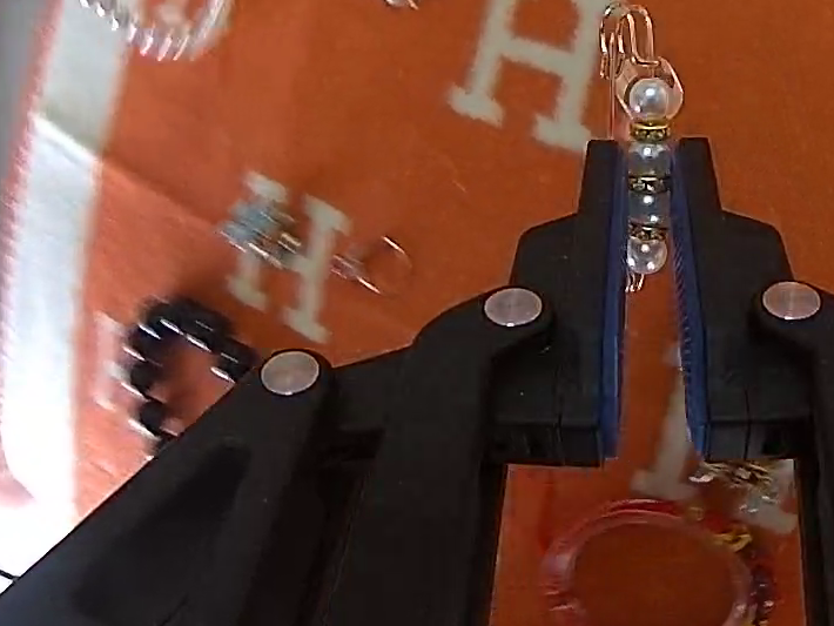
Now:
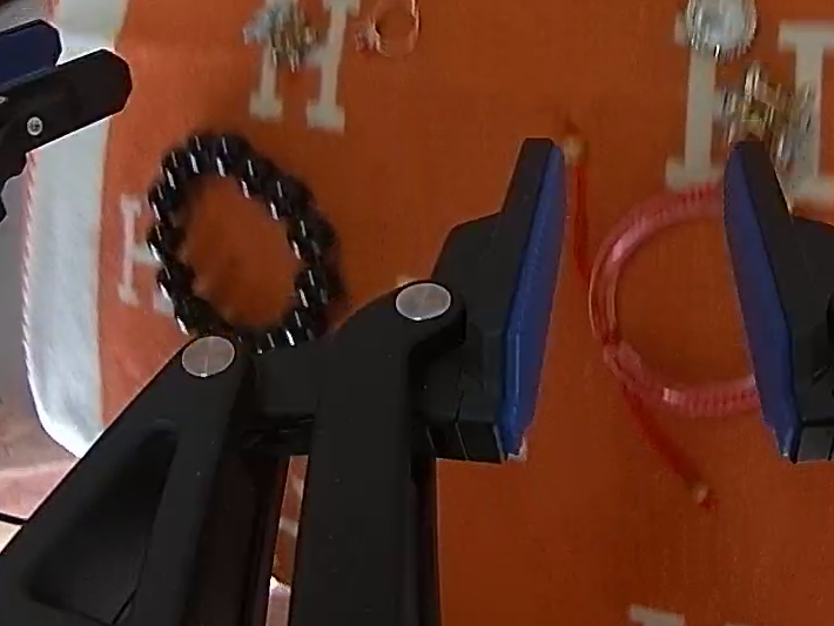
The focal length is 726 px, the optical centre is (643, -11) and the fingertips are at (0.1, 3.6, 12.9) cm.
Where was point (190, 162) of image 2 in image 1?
[169, 324]
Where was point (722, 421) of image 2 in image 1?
out of view
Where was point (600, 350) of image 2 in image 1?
[552, 604]
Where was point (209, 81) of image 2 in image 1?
[189, 242]
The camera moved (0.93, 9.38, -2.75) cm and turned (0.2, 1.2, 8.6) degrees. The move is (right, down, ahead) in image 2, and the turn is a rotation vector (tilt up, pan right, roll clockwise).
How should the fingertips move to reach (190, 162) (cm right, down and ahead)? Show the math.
Same point in image 1: (169, 324)
Lens distortion: too large to triangulate
Depth ≈ 25.1 cm
Right of the camera ≈ -18.7 cm
Down from the camera ≈ 7.1 cm
Offset = (right, down, depth) − fingertips = (-18.7, 7.1, 25.1) − (0.1, 3.6, 12.9) = (-18.8, 3.5, 12.2) cm
Between the fingers? no
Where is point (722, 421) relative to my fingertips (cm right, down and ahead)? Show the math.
Same point in image 1: out of view, so can't triangulate
Depth ≈ 18.5 cm
Right of the camera ≈ 2.3 cm
Down from the camera ≈ 12.7 cm
Offset = (right, down, depth) − fingertips = (2.3, 12.7, 18.5) − (0.1, 3.6, 12.9) = (2.2, 9.1, 5.6) cm
Between the fingers? no
